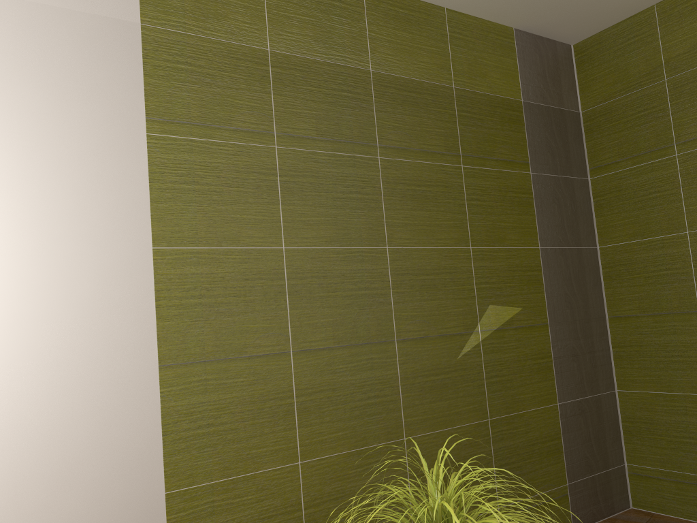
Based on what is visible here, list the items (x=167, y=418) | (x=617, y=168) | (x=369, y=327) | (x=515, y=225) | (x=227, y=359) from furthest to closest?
(x=617, y=168)
(x=515, y=225)
(x=369, y=327)
(x=227, y=359)
(x=167, y=418)

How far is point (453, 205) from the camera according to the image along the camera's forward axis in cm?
297

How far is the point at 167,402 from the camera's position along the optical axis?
208cm

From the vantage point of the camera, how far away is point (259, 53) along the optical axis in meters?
2.47

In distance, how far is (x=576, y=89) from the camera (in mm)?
3670

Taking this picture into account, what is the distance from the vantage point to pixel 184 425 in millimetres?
2105

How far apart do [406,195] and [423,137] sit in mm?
323

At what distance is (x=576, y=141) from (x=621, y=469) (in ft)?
6.27

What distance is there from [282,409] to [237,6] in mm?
1618

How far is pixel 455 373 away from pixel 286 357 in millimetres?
889

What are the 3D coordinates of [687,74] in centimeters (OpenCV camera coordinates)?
(176, -97, 314)

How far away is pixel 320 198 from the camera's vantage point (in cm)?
254

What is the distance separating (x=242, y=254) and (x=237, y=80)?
0.70 meters

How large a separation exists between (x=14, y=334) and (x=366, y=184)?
149 centimetres

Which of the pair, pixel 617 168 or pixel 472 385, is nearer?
pixel 472 385

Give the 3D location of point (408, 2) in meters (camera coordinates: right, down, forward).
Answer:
(0.29, -1.28, 2.98)

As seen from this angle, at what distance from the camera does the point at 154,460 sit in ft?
6.68

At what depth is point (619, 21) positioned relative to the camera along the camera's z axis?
11.3ft

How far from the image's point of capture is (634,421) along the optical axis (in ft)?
11.2

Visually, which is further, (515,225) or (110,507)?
(515,225)

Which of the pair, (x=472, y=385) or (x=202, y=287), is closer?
(x=202, y=287)

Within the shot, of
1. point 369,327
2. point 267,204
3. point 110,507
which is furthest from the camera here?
point 369,327

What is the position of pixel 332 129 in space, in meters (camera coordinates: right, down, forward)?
(-0.07, -0.57, 2.62)
